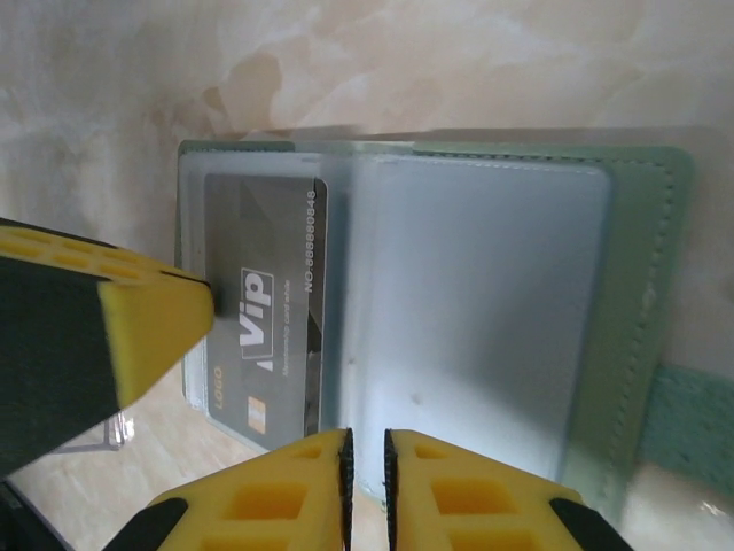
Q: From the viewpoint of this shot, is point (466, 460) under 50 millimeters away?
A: no
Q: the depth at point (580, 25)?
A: Point (580, 25) sits 90 millimeters from the camera.
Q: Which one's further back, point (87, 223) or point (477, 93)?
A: As for point (87, 223) and point (477, 93), the farther away is point (87, 223).
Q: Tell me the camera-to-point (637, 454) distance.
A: Point (637, 454) appears at a camera distance of 93 millimeters.
